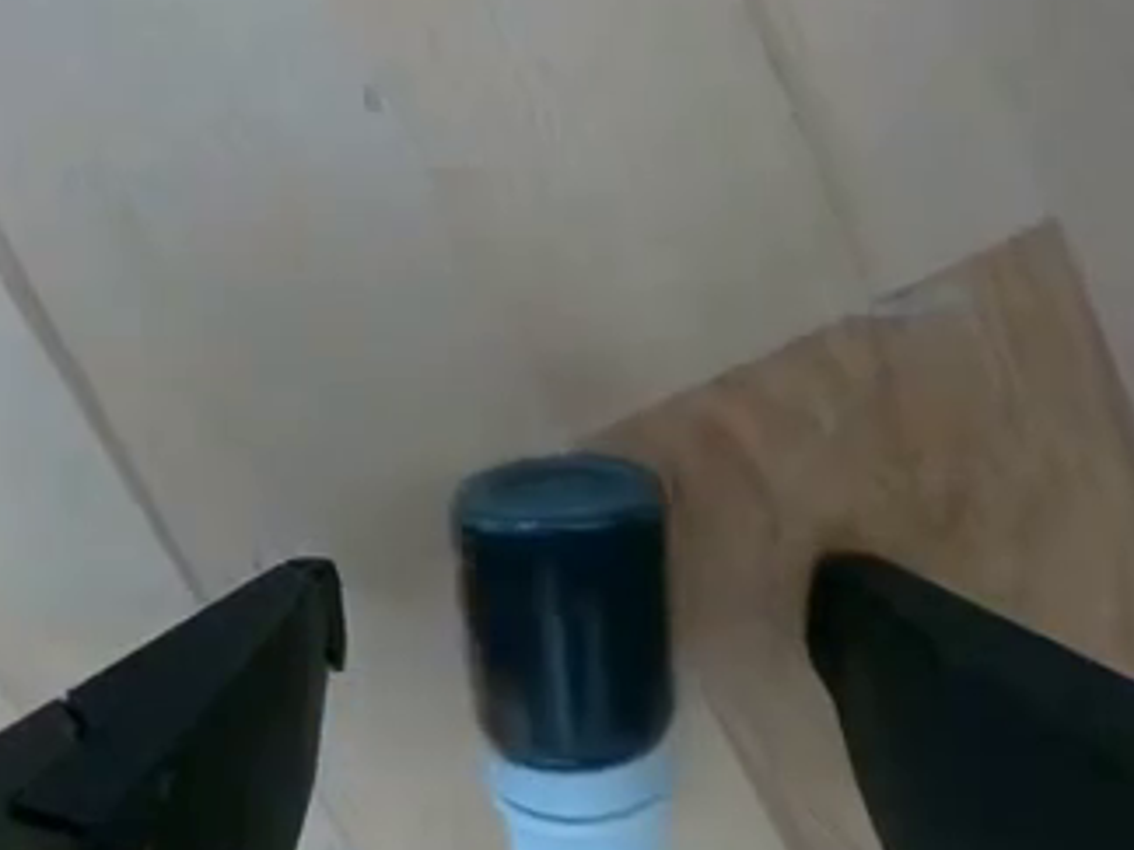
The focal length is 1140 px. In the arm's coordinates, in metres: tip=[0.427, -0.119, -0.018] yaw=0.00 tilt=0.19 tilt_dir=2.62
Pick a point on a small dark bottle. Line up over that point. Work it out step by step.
Small dark bottle: pixel (561, 648)
Going straight down, the gripper lands at: (587, 614)
Offset right in the image: about -0.001 m
Offset up in the image: about 0.006 m, after correcting for the viewing angle (in raw pixels, the point is below the landing spot)
Image right, in the arm's axes = (cos(yaw), sin(yaw)) = (cos(0.00), sin(0.00)) = (1.000, 0.000)
Image up, in the arm's axes = (-sin(yaw), cos(yaw)) = (0.000, 1.000)
Move = offset right * image right + offset up * image up = -0.001 * (1.000, 0.000) + 0.006 * (0.000, 1.000) = (-0.001, 0.006) m
New position = tip + move = (0.427, -0.119) + (-0.001, 0.006) = (0.426, -0.113) m
Length of the move = sqrt((-0.001)^2 + 0.006^2) = 0.006 m
Already lined up (within 0.02 m)? 0.006 < 0.02, so yes
